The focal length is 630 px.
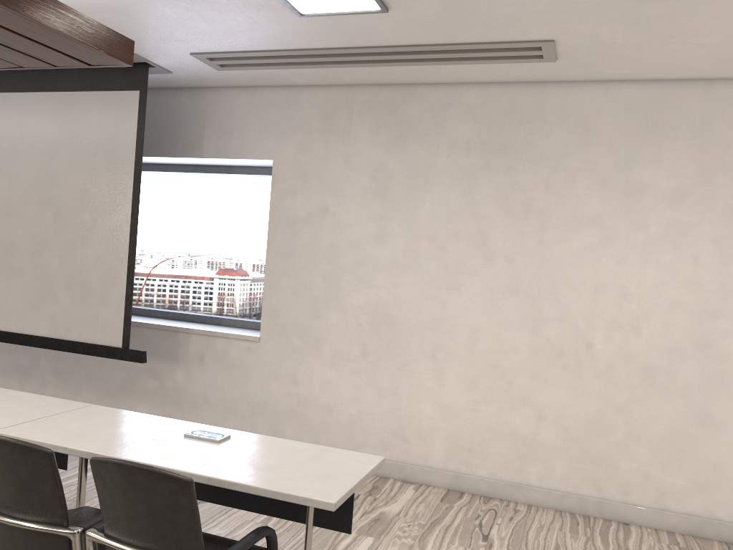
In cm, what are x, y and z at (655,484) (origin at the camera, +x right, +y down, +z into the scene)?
(190, 137, 417)

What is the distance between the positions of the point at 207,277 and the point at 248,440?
10.6 ft

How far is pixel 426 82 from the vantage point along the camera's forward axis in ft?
15.2

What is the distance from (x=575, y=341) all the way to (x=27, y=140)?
4467mm

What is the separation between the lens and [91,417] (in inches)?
114

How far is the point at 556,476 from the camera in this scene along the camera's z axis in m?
4.37

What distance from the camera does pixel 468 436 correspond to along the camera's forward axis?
4.56 meters

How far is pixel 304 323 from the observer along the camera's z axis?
498 centimetres

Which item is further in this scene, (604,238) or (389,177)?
(389,177)

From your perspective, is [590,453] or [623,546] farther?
[590,453]

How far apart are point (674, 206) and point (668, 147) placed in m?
0.39

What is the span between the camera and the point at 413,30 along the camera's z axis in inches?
143

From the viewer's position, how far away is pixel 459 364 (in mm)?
4587

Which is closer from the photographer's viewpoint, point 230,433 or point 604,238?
point 230,433

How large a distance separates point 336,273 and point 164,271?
1.93 m

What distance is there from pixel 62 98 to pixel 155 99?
751mm

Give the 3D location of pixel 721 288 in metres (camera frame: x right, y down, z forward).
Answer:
(2.26, 0.08, 4.05)

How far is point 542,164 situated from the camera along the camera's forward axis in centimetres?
441

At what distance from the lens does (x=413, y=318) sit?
4695mm

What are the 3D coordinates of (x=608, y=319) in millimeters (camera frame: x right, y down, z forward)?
(1623, 299, 4266)

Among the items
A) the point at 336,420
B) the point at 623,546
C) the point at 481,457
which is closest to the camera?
the point at 623,546

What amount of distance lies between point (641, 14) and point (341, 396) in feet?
10.6

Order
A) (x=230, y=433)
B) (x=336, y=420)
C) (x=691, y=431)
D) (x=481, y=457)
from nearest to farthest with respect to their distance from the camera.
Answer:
(x=230, y=433) → (x=691, y=431) → (x=481, y=457) → (x=336, y=420)
